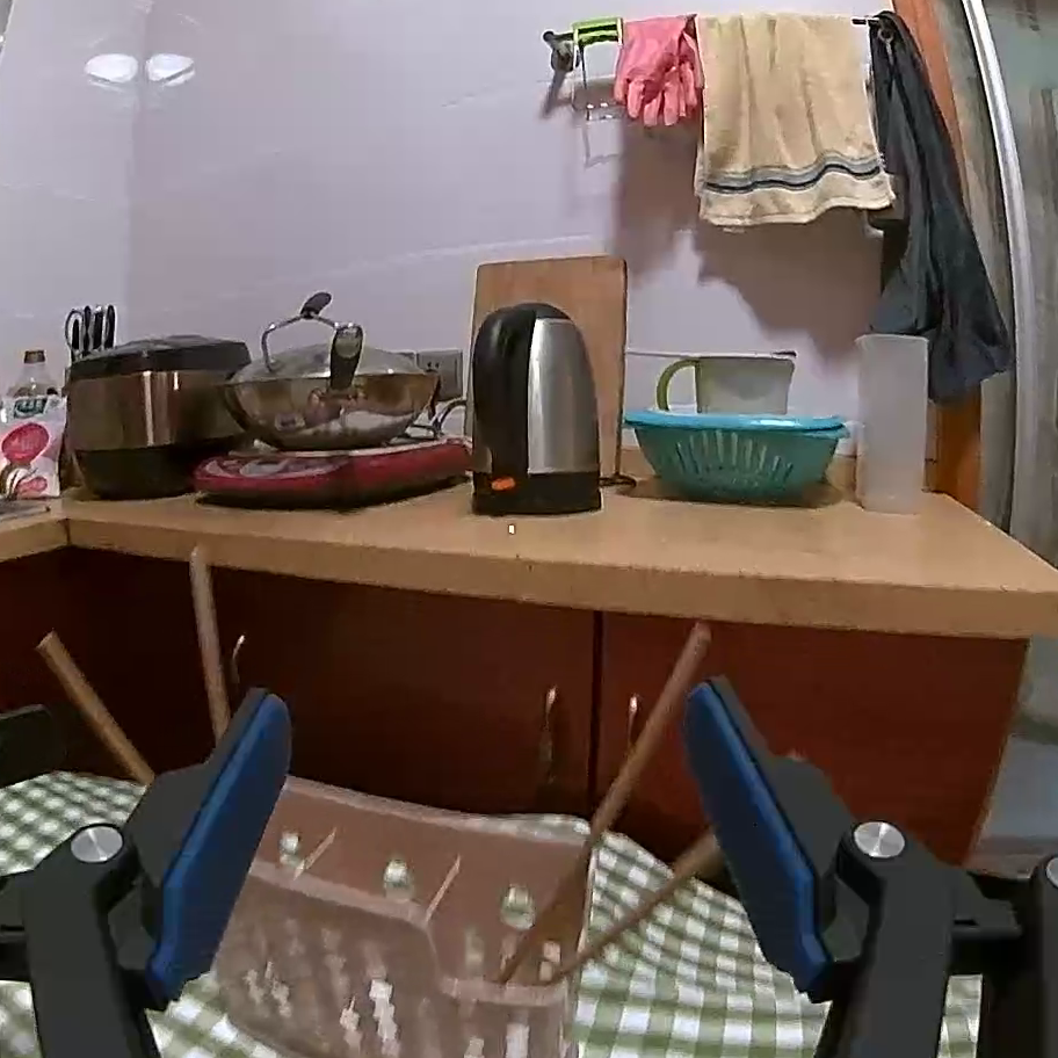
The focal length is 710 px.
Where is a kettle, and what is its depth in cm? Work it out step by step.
Location: (534, 383)
Opposite edges: (472, 411), (596, 406)
Apparent size = √((596 - 472)² + (411 - 406)²) = 124 px
Actual size ≈ 13.9 cm
Depth = focal length · actual size / apparent size = 710 · 13.9 / 124 = 79.6 cm
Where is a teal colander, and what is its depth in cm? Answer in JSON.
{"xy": [714, 456], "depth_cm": 79.7}
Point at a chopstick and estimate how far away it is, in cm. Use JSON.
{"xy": [95, 712], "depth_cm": 25.9}
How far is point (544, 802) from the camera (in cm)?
63.5
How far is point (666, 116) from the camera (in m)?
0.88
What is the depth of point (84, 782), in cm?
55.4
